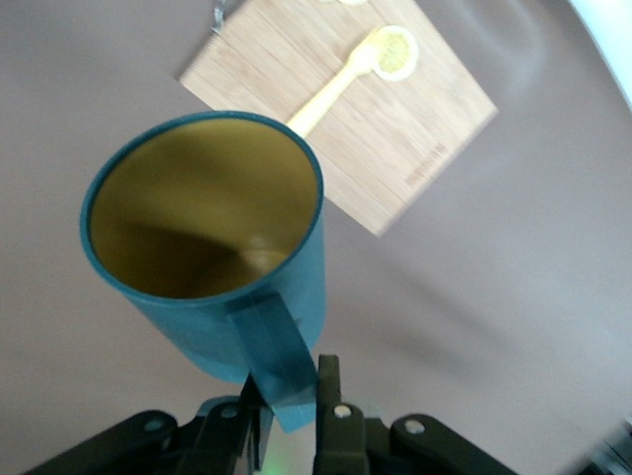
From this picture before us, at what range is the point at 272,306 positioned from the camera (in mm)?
119

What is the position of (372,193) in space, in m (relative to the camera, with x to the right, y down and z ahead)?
(0.078, -0.060, 0.584)

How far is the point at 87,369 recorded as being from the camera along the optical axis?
617 millimetres

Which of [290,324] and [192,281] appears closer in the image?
[290,324]

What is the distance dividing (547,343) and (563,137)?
458 mm

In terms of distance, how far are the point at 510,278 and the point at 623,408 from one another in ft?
2.305

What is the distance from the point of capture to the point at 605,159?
0.680m

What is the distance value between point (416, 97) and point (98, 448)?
51.9 centimetres

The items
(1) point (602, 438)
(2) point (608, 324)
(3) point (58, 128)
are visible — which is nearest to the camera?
(3) point (58, 128)

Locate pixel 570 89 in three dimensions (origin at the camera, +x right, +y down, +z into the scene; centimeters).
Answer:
(36.5, -21.3, 59.9)

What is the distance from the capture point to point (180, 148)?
0.163m

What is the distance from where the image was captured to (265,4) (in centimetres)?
43.9

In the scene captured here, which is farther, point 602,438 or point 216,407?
point 602,438

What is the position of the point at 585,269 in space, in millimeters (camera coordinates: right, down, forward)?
(514, 61, 797)

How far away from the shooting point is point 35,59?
1.400 ft

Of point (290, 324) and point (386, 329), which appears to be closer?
point (290, 324)

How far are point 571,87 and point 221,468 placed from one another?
69.1cm

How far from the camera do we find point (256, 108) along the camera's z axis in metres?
0.488

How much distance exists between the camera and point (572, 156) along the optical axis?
658mm

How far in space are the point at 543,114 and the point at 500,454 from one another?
85.8 centimetres

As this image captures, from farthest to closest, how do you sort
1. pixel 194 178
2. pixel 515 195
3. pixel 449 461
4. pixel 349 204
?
pixel 515 195 → pixel 349 204 → pixel 194 178 → pixel 449 461

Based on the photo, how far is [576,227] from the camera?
2.418ft

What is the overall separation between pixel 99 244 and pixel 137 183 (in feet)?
0.097
